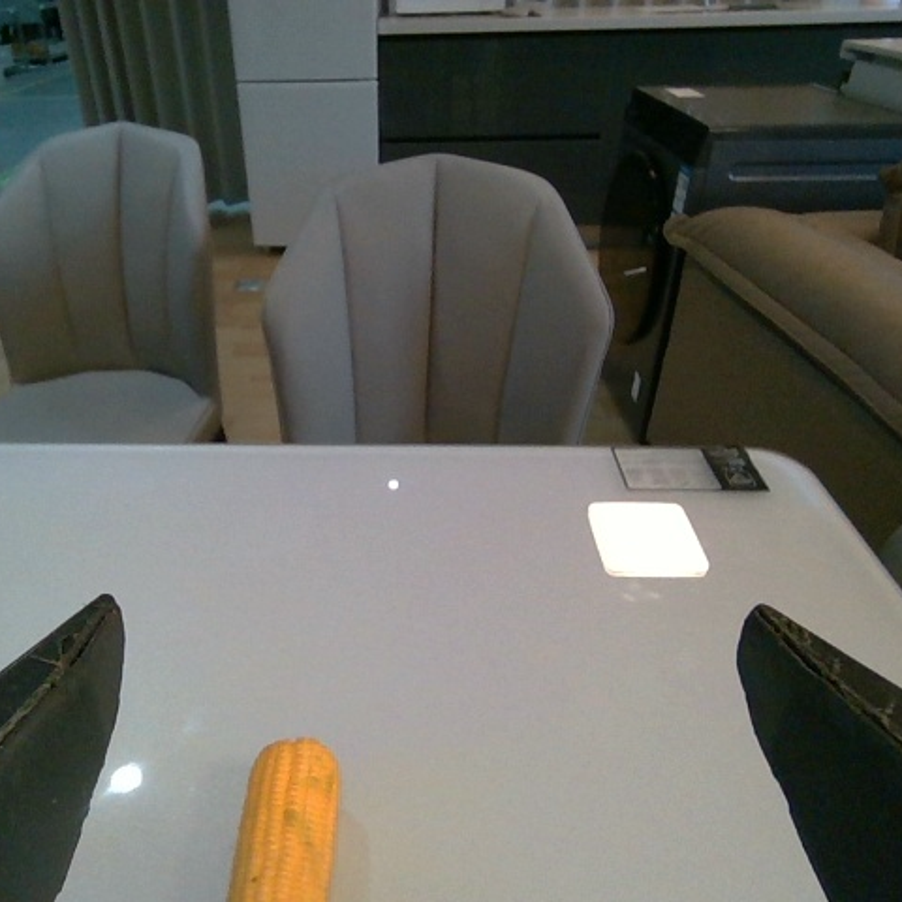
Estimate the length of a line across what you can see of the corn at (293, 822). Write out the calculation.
Physical size ≈ 4.8 cm
Endpoints: (243, 816), (337, 828)
Apparent size = √((337 - 243)² + (828 - 816)²) = 95 px
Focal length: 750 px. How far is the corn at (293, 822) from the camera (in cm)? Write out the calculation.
Distance = focal length × physical size / apparent size = 750 × 4.8 / 95 = 37.9 cm
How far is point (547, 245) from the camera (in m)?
0.965
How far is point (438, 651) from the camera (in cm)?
55.3
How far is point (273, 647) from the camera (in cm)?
55.7
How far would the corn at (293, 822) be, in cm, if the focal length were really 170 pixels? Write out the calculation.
Distance = focal length × physical size / apparent size = 170 × 4.8 / 95 = 8.6 cm
